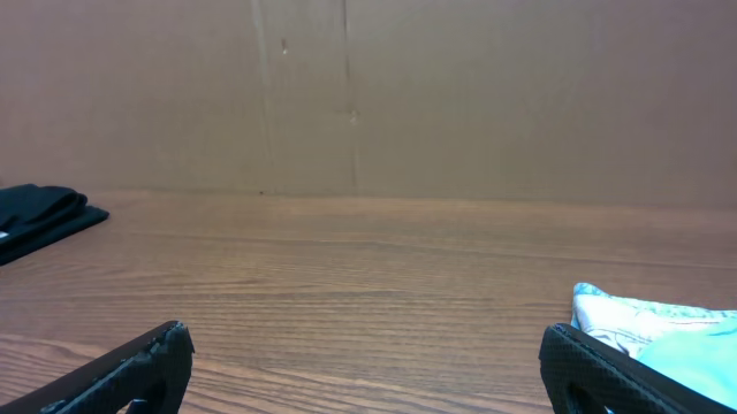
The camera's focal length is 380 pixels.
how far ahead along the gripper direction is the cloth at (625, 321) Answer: 6.7 inches
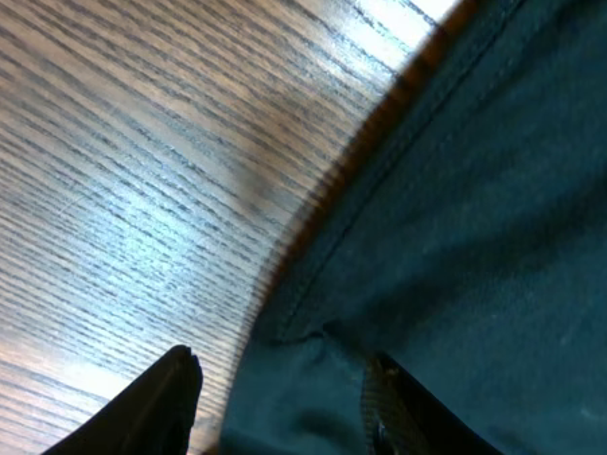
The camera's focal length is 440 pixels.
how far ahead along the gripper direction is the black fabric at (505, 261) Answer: 1.4 inches
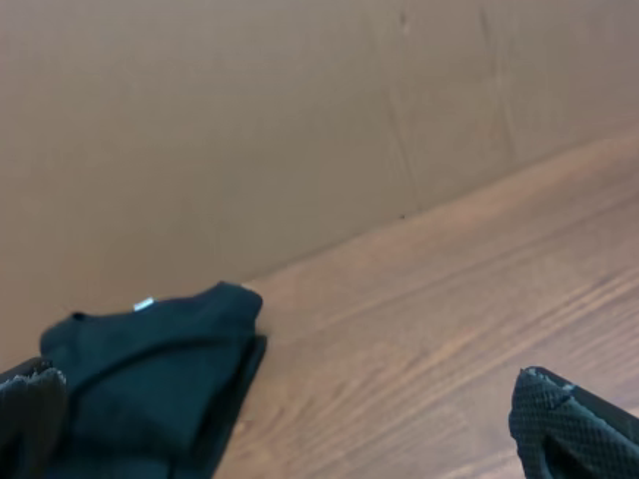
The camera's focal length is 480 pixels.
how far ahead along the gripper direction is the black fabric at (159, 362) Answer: 9.9 inches
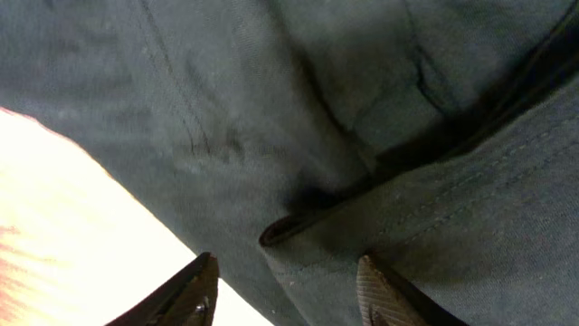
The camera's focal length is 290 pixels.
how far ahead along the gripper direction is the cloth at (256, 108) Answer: 2.0 inches
